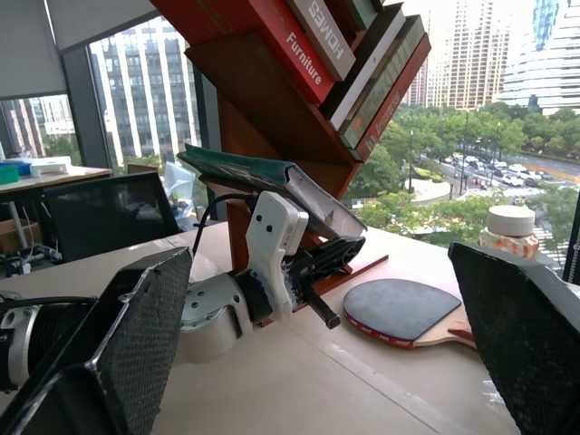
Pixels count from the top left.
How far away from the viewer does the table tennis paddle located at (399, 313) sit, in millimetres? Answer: 427 mm
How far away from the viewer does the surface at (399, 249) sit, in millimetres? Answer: 625 mm
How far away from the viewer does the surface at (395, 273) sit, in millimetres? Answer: 542 mm
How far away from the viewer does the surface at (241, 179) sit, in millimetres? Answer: 419 mm
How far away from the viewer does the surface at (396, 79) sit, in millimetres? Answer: 473 mm
